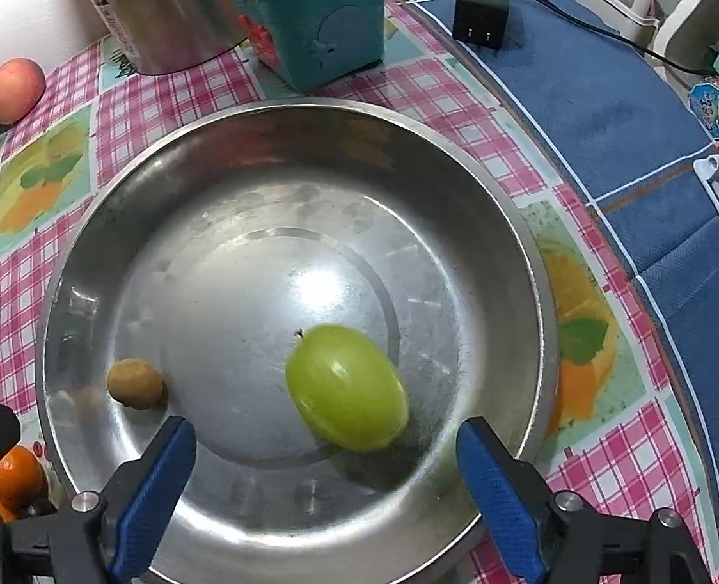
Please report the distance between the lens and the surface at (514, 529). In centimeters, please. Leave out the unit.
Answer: 6.8
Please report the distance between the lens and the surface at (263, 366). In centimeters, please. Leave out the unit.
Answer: 17.1
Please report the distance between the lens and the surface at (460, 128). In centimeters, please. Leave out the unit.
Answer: 21.1
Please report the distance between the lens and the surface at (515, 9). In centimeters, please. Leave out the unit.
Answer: 25.8
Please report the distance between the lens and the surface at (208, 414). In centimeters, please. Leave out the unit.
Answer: 16.4
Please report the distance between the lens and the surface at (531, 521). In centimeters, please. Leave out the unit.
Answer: 6.3
